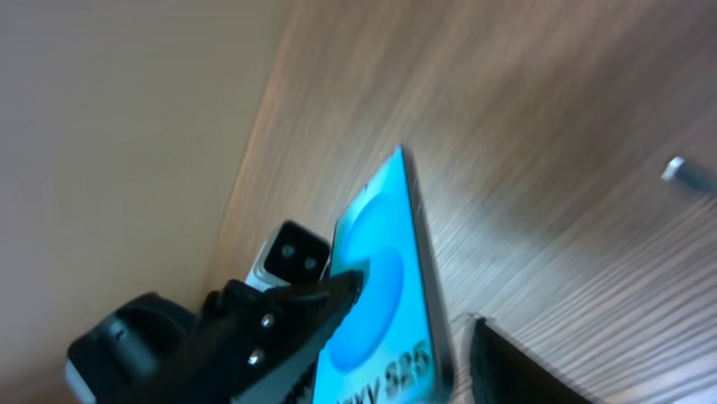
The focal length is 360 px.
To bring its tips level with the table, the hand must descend 0.325 m.
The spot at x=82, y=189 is 0.258 m above the table.
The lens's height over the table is 0.388 m.
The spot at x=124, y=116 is 0.212 m above the table.
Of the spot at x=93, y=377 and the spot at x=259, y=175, the spot at x=259, y=175 is lower.
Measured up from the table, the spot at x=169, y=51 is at 0.167 m.
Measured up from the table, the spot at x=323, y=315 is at 0.288 m.
